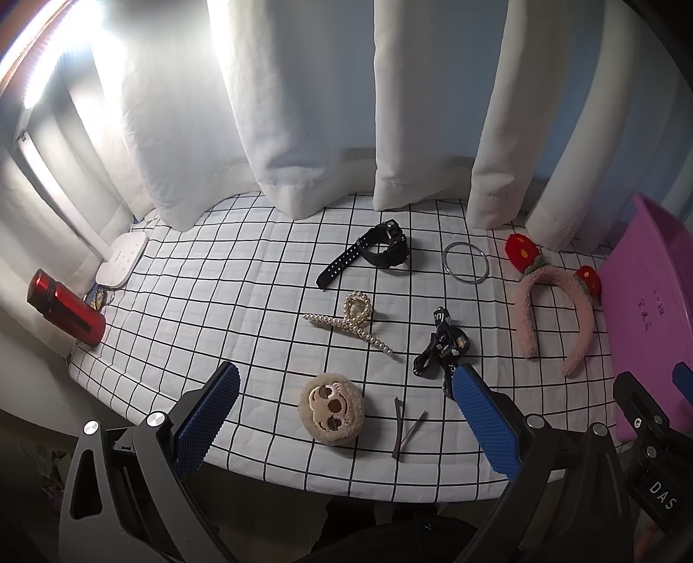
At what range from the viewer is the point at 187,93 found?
26.5 centimetres

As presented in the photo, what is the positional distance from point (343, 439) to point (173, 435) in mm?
205

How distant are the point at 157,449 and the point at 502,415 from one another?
0.349 ft

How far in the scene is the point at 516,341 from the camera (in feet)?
0.962

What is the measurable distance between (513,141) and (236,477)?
989mm

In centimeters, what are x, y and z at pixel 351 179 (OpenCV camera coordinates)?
(1.0, -18.4, 42.1)

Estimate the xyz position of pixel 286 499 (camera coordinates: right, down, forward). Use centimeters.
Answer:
(-16.8, 59.4, 57.1)

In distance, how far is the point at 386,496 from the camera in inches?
8.55

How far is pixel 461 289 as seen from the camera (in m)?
0.336

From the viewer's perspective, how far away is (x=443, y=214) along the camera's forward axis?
406 millimetres

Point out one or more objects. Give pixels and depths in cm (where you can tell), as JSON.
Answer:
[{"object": "black watch", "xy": [381, 251]}, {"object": "pink strawberry headband", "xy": [525, 318], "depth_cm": 28.3}, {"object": "plush sloth clip", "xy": [331, 407], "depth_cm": 24.2}, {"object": "black bow clip", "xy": [440, 347], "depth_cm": 28.2}, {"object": "red bottle", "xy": [65, 308]}, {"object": "silver bangle", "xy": [467, 263]}]

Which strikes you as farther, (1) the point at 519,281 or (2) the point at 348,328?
(1) the point at 519,281

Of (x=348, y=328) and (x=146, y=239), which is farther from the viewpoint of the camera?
(x=146, y=239)

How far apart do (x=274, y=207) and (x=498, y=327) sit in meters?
0.401

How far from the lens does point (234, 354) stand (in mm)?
316

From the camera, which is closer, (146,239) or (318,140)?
(318,140)

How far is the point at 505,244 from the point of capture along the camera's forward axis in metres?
0.370

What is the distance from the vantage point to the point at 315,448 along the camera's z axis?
0.834ft
